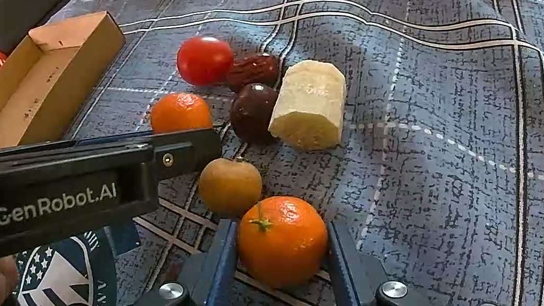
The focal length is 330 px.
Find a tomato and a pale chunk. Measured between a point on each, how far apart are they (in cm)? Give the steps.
Tomato: at (204, 58), depth ~ 18.5 cm
Pale chunk: at (307, 113), depth ~ 13.1 cm
Gap across the image ~ 6.8 cm
Depth gap = 18.5 - 13.1 = 5.4 cm
Distance = sqrt(gap across the image**2 + depth gap**2) = sqrt(6.8**2 + 5.4**2) = 8.7 cm
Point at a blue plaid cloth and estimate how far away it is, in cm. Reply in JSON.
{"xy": [514, 161], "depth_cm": 11.9}
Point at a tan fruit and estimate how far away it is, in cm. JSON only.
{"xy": [228, 185], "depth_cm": 13.5}
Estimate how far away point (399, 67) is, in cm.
15.1
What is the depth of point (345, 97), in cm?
14.6
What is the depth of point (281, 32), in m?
0.208
